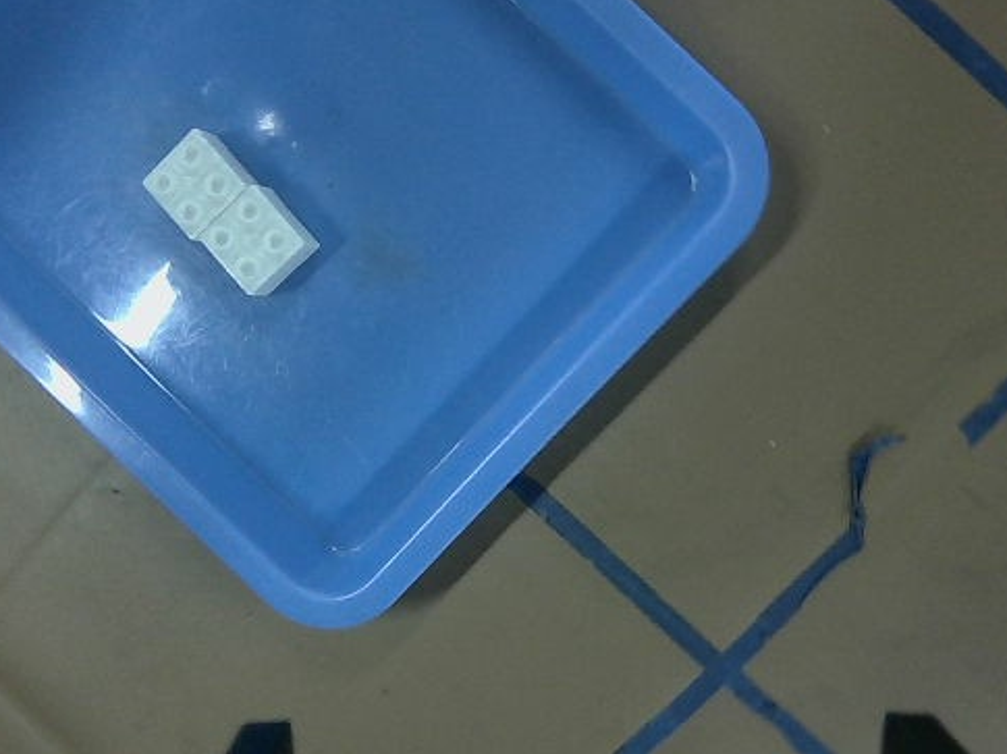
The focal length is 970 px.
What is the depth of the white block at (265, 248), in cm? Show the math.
Real size ≈ 3.4 cm
Edge pixels: (228, 208), (287, 272)
Apparent size = sqrt((287 - 228)^2 + (272 - 208)^2) = 87 px
Depth = focal length * real size / apparent size = 970 * 3.4 / 87 = 37.9 cm
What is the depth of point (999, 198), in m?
0.367
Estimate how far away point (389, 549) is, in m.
0.389
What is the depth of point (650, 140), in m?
0.380
